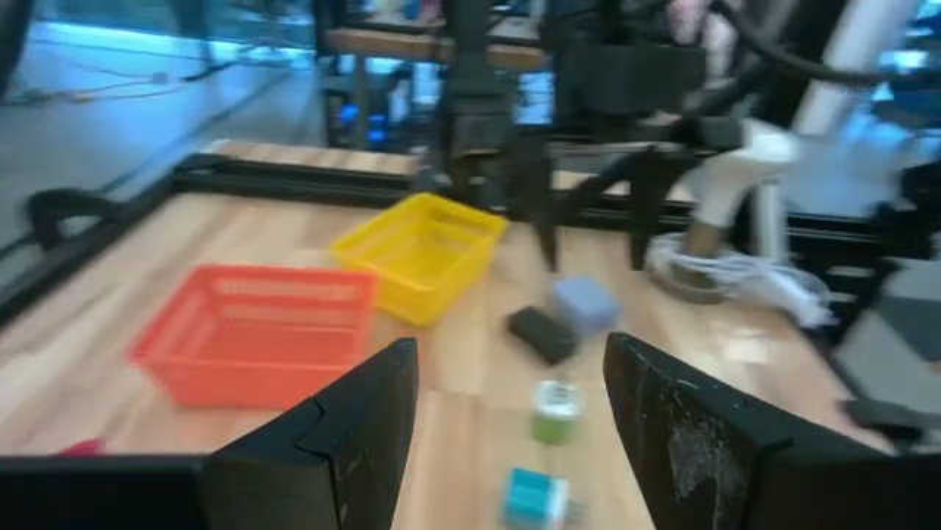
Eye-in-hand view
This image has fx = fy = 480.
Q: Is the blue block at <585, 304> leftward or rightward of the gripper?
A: My answer: right.
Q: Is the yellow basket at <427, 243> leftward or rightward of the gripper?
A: My answer: left.
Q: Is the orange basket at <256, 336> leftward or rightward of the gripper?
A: My answer: left.
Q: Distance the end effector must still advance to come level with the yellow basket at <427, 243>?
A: 42.8 centimetres forward.
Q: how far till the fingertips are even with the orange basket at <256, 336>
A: 26.6 centimetres or so.
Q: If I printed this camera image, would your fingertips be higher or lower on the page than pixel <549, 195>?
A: The fingertips are lower in the camera image.
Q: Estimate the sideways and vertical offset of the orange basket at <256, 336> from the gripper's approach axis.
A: Move the gripper 19.7 centimetres left and 13.7 centimetres down.
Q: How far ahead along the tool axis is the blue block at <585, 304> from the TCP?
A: 30.9 centimetres along the approach axis.
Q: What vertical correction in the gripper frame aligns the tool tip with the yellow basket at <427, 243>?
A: You'd move 10.4 centimetres down.
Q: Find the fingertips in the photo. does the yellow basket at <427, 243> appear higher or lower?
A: The yellow basket at <427, 243> is higher in the photo.
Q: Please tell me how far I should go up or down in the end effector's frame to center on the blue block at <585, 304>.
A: The TCP, moving up or down in the gripper frame to center on the blue block at <585, 304>, needs to go 12.6 centimetres down.
